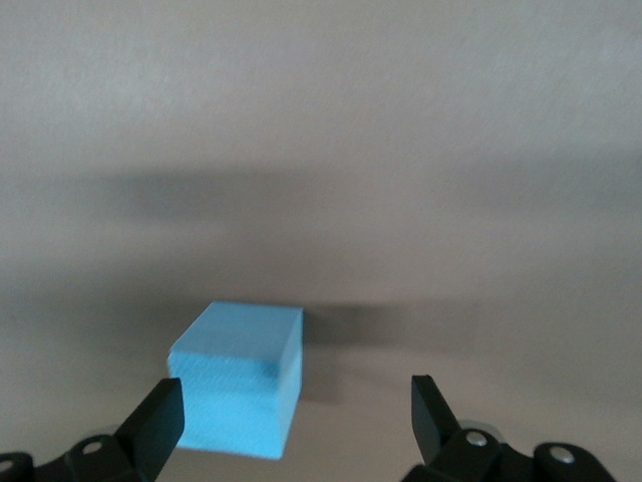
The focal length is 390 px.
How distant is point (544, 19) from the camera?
189 millimetres

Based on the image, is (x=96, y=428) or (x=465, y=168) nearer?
(x=465, y=168)

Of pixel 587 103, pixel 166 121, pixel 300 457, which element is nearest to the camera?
pixel 587 103

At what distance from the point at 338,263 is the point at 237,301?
0.230 ft

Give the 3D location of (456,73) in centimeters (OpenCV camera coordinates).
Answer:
(6.9, -8.7, 20.0)

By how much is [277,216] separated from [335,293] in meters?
0.059

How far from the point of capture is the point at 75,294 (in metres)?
0.260

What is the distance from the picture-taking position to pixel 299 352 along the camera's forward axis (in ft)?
0.792

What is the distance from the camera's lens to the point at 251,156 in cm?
22.3

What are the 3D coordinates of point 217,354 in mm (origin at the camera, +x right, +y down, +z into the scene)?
(-53, 56, 192)

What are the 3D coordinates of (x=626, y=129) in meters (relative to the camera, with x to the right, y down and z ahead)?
(0.155, -0.058, 0.197)

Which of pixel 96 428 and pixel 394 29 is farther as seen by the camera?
pixel 96 428

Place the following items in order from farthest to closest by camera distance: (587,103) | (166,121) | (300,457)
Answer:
1. (300,457)
2. (166,121)
3. (587,103)

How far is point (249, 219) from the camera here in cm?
23.4

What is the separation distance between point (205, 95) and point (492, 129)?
15.8 centimetres

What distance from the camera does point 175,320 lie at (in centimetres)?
25.6

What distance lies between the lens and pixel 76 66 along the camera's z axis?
21.8 cm

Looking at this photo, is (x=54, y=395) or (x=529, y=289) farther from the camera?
(x=54, y=395)

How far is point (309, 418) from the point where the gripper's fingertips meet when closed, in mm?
120

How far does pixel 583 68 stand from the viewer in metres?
0.192

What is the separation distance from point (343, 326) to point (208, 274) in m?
0.092

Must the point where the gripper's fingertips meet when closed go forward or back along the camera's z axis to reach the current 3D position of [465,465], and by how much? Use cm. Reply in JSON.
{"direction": "back", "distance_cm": 7.0}

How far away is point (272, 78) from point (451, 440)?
7.44 inches

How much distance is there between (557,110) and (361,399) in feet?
0.675

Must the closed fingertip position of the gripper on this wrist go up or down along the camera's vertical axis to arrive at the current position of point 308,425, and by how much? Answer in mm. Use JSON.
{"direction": "down", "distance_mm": 67}

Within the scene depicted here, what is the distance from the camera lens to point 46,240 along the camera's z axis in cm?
25.1

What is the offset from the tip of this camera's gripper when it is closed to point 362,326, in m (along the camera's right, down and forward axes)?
(0.035, -0.007, 0.080)
